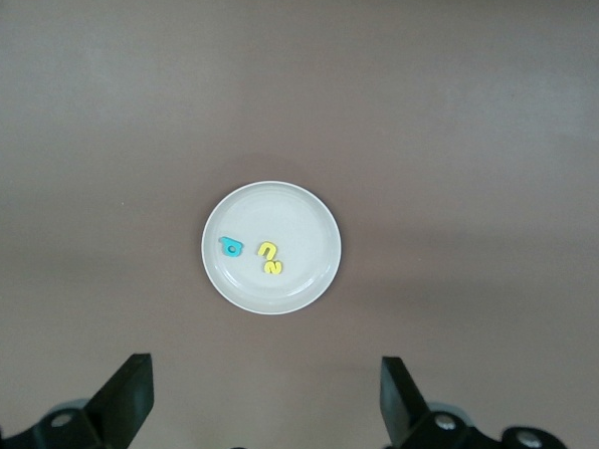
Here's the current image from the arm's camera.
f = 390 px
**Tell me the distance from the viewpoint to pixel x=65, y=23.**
~506 mm

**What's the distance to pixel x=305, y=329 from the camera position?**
~609 mm

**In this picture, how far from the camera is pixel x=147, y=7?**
~505 mm

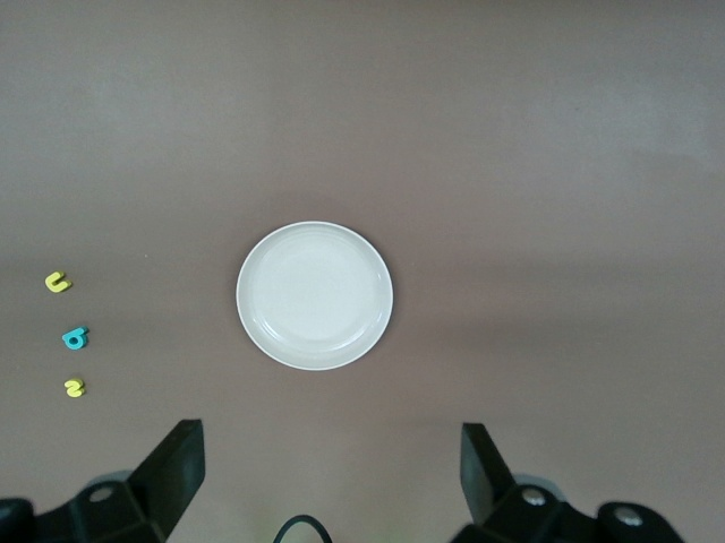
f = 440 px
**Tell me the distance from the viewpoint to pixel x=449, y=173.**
~552 mm

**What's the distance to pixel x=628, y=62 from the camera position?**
~527 mm

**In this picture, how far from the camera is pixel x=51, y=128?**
~526 mm

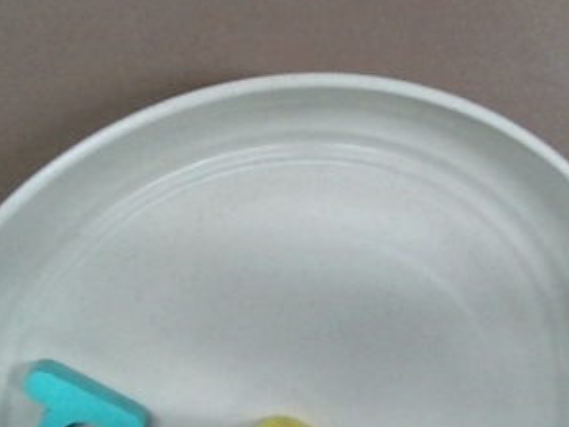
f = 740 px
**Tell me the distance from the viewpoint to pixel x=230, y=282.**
~191 mm

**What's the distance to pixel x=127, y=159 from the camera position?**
~167 mm

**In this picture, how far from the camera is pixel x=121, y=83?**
~183 mm

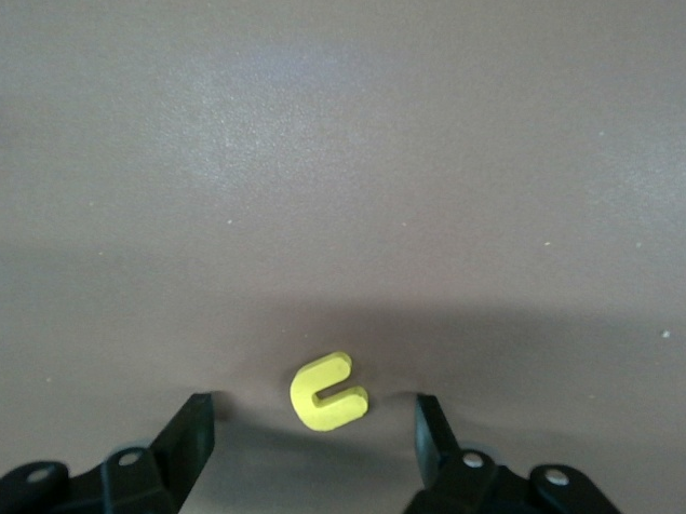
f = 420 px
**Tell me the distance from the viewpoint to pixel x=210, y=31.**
~148 mm

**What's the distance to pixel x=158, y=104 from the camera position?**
~151 mm

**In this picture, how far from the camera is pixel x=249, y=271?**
~152 mm

